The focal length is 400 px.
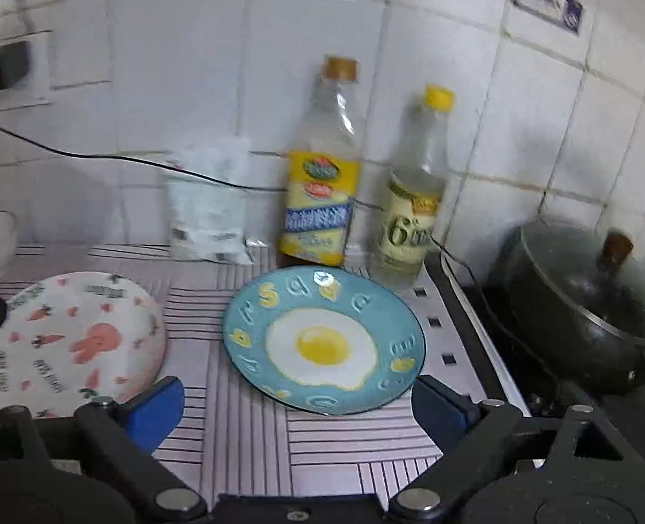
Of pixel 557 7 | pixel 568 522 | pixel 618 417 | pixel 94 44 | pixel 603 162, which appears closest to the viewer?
pixel 568 522

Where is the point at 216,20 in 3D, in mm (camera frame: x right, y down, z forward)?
(-110, -264, 377)

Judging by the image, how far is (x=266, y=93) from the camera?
0.44 meters

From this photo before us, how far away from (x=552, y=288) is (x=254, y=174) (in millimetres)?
373

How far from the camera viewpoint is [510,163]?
0.53 metres

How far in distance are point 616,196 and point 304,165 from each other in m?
0.56

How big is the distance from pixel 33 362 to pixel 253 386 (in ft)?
0.70

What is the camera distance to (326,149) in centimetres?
41.3

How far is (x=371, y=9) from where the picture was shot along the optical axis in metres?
0.39

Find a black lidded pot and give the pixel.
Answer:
(587, 306)

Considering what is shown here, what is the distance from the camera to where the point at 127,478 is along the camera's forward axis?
0.06 meters

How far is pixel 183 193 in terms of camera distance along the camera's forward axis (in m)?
0.44

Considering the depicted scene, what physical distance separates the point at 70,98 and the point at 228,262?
0.29 m

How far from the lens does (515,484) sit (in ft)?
0.18

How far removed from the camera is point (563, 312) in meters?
0.39

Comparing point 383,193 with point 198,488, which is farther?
point 383,193

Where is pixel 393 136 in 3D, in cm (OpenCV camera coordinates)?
(8.9, -15.6, 48.7)

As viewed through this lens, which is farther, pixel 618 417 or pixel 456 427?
pixel 618 417
